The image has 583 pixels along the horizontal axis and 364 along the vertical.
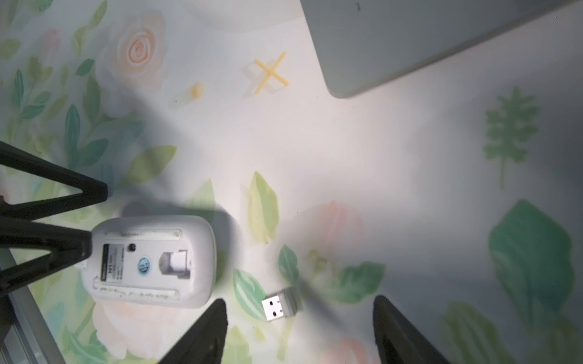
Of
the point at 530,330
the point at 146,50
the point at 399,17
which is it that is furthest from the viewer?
the point at 146,50

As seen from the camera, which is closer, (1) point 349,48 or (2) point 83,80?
(1) point 349,48

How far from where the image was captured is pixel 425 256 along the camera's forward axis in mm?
108

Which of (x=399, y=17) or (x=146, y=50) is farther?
(x=146, y=50)

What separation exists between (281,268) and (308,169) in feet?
0.199

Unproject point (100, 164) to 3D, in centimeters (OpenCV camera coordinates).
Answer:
(-17.8, -2.0, 18.7)

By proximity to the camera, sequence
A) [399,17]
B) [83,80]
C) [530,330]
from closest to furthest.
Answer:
[530,330], [399,17], [83,80]

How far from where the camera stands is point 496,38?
10.8 centimetres

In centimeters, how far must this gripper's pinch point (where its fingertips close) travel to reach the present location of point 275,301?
3.5

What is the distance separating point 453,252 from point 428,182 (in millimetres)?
35

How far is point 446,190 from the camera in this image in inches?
4.26

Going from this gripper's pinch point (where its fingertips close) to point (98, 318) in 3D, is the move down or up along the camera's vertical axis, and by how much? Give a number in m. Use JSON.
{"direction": "down", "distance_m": 0.051}

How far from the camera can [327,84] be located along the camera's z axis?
0.131 meters

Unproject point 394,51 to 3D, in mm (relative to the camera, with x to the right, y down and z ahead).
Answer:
(59, -74, 119)

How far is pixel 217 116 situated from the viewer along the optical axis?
0.155m

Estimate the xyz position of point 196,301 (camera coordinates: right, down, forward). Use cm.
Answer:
(-5.8, 6.3, 12.2)

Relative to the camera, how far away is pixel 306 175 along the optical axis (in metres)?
0.131

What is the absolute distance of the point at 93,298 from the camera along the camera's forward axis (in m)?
0.174

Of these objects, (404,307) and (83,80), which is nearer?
(404,307)

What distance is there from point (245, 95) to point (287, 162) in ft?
0.193

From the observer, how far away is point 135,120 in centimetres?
18.0

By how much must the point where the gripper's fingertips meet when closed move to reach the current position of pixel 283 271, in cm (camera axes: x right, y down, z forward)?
(-0.7, -0.2, 3.4)

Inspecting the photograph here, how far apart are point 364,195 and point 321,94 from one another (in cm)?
6.7

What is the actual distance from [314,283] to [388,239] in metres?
0.049

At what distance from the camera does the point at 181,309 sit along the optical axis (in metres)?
0.147

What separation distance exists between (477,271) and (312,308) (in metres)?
0.087

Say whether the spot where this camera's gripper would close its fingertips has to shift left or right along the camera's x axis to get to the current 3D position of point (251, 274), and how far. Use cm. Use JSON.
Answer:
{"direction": "left", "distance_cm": 2.8}
